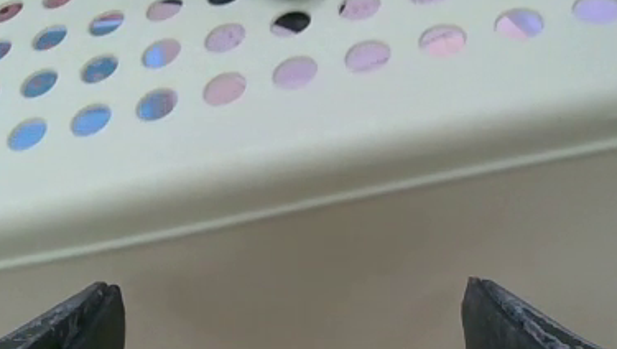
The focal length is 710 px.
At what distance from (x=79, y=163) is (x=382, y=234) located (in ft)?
0.206

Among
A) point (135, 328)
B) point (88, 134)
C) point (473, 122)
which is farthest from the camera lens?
point (135, 328)

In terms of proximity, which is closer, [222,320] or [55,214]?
[55,214]

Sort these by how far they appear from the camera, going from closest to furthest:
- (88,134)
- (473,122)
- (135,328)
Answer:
(473,122), (88,134), (135,328)

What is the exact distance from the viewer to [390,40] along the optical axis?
0.462 feet

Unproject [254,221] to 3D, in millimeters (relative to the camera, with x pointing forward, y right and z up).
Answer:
(142, -11, -9)

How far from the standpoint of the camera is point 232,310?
0.541 ft

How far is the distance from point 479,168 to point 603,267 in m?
0.045

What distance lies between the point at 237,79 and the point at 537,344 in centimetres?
7.8

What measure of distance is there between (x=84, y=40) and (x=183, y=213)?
2.10 inches

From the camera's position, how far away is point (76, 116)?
151 mm

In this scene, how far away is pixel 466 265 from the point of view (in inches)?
6.11

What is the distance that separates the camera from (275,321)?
169 millimetres

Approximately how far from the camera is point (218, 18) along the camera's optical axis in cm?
15.8

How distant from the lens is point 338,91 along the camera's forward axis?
0.137m

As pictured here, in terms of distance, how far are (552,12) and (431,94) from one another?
29mm

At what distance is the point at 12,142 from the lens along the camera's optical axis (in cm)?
15.3

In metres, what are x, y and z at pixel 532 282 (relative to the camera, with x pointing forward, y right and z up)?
(0.161, 0.051, -0.025)

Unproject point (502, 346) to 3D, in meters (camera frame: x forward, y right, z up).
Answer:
(0.121, 0.033, -0.030)

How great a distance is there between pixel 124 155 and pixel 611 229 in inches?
3.94

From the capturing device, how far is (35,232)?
14.2 centimetres

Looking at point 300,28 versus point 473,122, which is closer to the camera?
point 473,122
